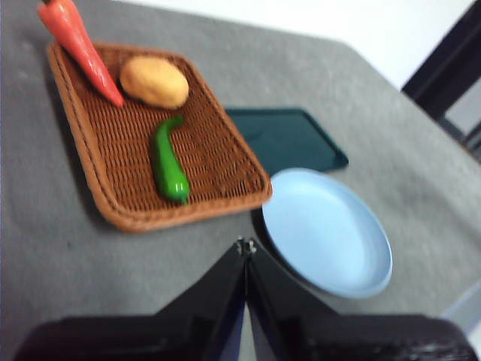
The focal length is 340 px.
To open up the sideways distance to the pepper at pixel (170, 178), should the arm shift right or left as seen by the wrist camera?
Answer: right
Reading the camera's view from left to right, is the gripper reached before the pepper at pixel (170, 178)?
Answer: no
